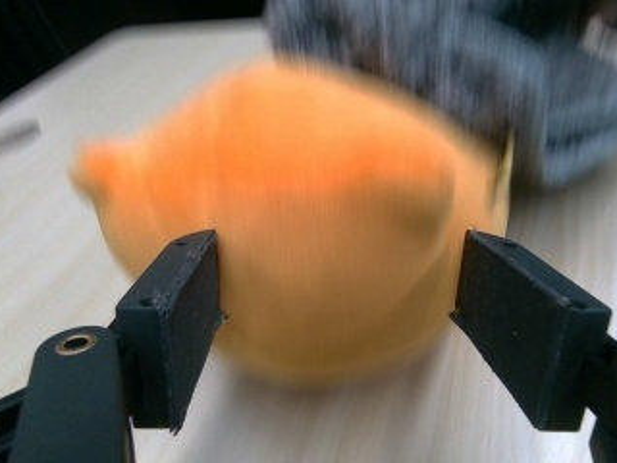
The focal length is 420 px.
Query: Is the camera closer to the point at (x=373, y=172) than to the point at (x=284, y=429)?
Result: yes
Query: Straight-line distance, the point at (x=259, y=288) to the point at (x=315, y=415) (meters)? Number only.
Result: 0.084
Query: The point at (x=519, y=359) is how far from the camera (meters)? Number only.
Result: 0.074
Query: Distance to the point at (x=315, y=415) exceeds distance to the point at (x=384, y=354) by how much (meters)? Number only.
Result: 0.038
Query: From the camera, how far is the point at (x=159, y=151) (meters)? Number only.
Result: 0.100
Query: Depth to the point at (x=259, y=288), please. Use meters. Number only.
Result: 0.097
